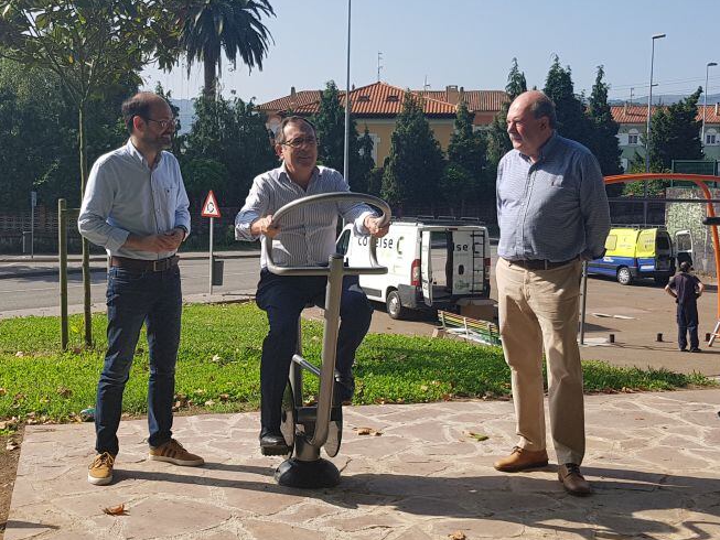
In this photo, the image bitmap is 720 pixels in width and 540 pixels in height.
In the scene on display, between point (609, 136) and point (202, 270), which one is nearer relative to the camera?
point (202, 270)

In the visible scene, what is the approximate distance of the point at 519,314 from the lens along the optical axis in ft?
16.2

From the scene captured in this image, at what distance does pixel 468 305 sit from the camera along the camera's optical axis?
1909 cm

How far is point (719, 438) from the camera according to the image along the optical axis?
5.69 meters

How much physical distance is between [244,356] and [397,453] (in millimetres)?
4111

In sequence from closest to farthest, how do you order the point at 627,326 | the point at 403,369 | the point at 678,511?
the point at 678,511 < the point at 403,369 < the point at 627,326

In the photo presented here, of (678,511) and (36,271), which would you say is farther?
(36,271)

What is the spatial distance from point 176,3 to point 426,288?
8.78 metres

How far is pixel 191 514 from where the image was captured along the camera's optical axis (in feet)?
13.6

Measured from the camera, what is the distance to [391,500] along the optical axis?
439cm

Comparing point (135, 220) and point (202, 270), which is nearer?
point (135, 220)

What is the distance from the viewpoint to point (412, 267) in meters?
18.8

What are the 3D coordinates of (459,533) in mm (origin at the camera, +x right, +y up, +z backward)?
(435, -1158, -3953)

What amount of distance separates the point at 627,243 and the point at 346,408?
82.1ft

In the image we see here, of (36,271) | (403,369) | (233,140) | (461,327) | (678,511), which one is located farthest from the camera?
(233,140)

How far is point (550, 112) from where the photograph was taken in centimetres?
473

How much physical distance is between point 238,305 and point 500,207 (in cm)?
1432

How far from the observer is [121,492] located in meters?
4.47

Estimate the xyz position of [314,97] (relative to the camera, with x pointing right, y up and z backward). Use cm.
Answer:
(-371, 1414, -7324)

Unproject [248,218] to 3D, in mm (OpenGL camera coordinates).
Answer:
(-558, 257, -4476)

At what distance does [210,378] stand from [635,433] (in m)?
3.57

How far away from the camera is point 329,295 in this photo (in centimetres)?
406

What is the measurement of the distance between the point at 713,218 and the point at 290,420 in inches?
105
